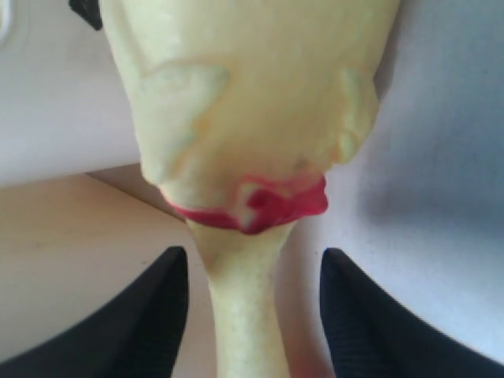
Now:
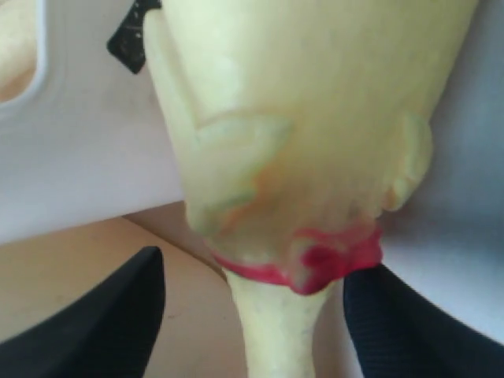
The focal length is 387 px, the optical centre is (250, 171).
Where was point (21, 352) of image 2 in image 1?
on the gripper
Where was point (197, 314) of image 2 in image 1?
hidden
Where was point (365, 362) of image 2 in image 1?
on the gripper
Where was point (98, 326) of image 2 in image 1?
on the gripper
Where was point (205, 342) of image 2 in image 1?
hidden
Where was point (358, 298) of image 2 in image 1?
on the gripper
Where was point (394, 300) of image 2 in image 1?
on the gripper
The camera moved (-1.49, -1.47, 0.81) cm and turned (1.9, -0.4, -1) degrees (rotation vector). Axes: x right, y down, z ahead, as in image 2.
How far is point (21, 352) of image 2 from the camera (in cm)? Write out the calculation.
Same point in image 1: it moves with the camera, so can't triangulate
Depth ≈ 6.4 cm
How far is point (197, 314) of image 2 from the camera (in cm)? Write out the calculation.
Same point in image 1: hidden, so can't triangulate
Depth ≈ 15.5 cm
